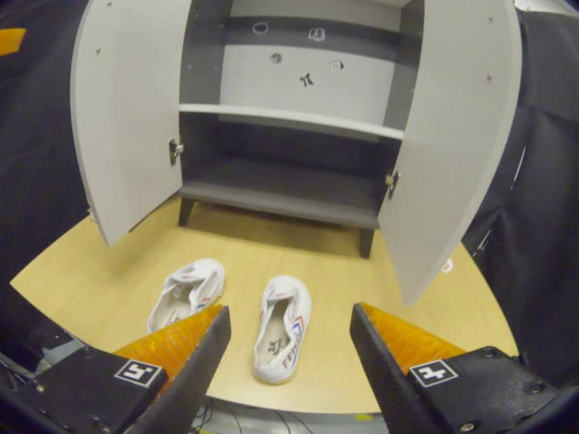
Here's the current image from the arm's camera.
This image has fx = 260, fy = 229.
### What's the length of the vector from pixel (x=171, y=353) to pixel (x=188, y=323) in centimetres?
3.2

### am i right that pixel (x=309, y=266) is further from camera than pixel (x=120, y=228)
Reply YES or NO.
YES

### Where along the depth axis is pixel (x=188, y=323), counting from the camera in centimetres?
11.9

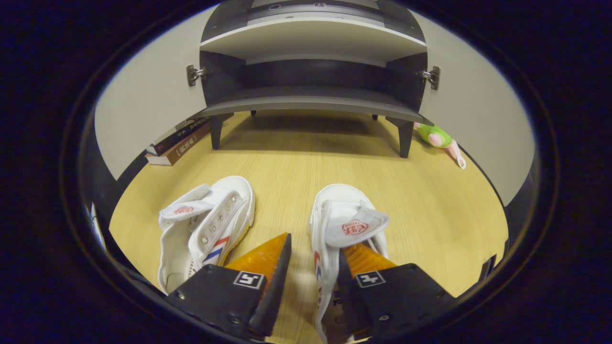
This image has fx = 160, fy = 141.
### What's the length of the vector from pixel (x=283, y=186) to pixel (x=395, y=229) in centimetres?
19.2

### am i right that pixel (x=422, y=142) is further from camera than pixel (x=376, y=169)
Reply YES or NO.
YES

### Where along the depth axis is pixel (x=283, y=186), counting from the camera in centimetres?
24.9

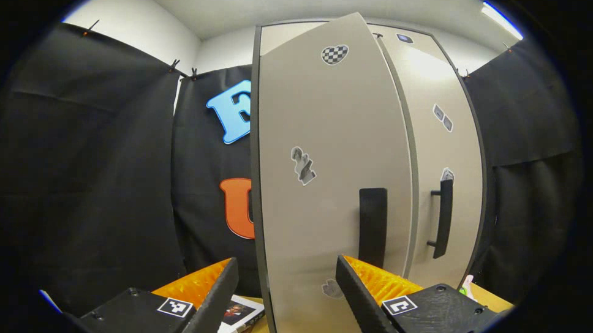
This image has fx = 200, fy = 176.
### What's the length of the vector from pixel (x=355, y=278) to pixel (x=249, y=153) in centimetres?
74.9

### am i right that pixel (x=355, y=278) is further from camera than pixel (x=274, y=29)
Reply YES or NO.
NO

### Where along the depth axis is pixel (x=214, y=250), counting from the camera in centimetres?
73.3

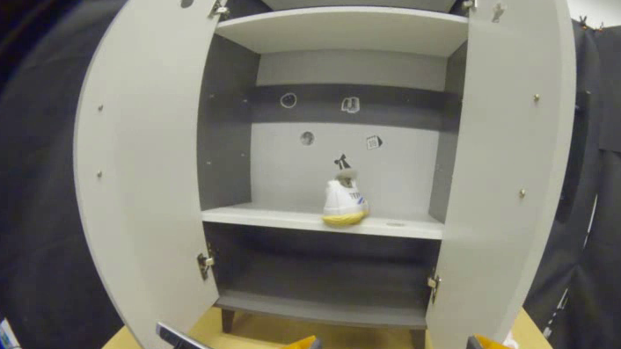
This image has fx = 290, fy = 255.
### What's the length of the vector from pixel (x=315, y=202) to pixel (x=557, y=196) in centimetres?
64.0

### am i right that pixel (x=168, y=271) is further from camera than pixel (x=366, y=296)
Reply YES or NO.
NO

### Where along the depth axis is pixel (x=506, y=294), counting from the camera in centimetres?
18.3

